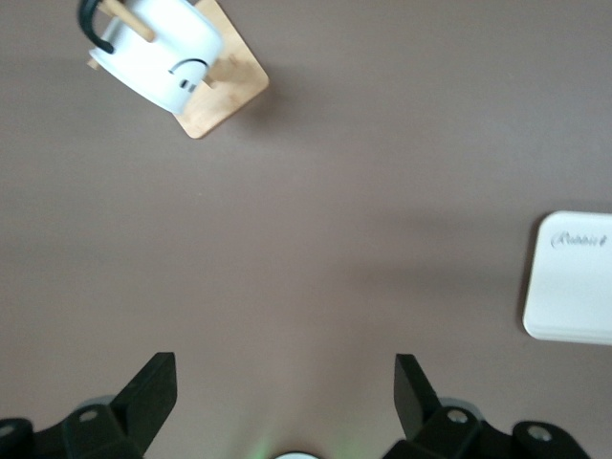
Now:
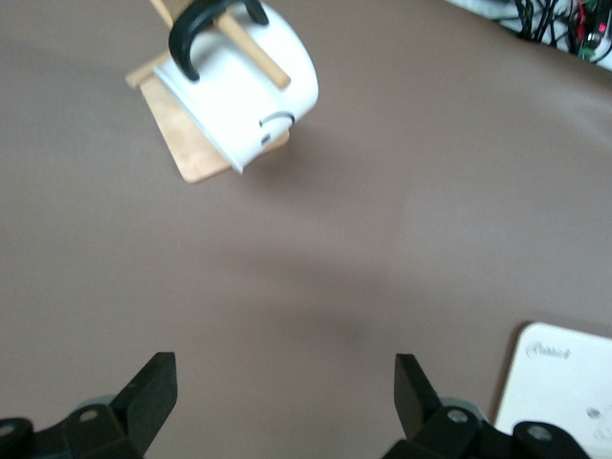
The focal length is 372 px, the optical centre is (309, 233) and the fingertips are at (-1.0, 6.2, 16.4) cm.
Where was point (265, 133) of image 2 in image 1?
[181, 79]
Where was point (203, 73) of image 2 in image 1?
[117, 45]
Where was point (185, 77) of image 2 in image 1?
[106, 52]
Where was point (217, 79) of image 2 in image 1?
[128, 47]
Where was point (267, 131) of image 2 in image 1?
[181, 77]
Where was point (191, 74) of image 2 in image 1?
[105, 48]
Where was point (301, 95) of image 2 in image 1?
[197, 41]
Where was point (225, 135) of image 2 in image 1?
[147, 88]
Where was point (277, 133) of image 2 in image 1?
[195, 76]
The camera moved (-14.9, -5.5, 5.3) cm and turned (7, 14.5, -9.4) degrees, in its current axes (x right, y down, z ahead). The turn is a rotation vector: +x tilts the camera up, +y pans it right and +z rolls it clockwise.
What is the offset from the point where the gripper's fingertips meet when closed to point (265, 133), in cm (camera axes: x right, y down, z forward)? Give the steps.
Match in image 1: (181, 79)
Lens distortion: small
Without the rotation = (181, 79) rotated by (-7, -14.5, 9.4) degrees = (100, 87)
Disparity in x = 100 − 265 = -165 px
Pixels from centre = 100 − 309 = -209 px
Depth = (focal length × move right − pixels from centre × move ahead) ÷ disparity = (372 × (-14.9) − (-209) × 5.3) ÷ (-165) = (-5542.8 − (-1107.7)) ÷ (-165) = -4435.1 ÷ (-165) = 26.9 cm
Right of the camera = (x − centre x) × depth ÷ focal length = (265 − 309) × 26.9 ÷ 372 = -3.2 cm
Down from the camera = (y − centre y) × depth ÷ focal length = (133 − 233) × 26.9 ÷ 372 = -7.2 cm
From the fingertips = (right, down, depth) − fingertips = (-3.2, -7.2, 26.9) − (-1.0, 6.2, 16.4) = (-2.2, -13.4, 10.5) cm
Between the fingers? no
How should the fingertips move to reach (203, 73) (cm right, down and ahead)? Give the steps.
Match in image 1: (117, 45)
Lens distortion: small
Without the rotation = (117, 45) rotated by (-7, -14.5, 9.4) degrees = (32, 34)
Disparity in x = 32 − 203 = -171 px
Pixels from centre = 32 − 309 = -277 px
Depth = (focal length × move right − pixels from centre × move ahead) ÷ disparity = (372 × (-14.9) − (-277) × 5.3) ÷ (-171) = (-5542.8 − (-1468.1)) ÷ (-171) = -4074.7 ÷ (-171) = 23.8 cm
Right of the camera ≈ -6.8 cm
Down from the camera ≈ -10.4 cm
From the fingertips = (right, down, depth) − fingertips = (-6.8, -10.4, 23.8) − (-1.0, 6.2, 16.4) = (-5.8, -16.6, 7.4) cm
Between the fingers? no
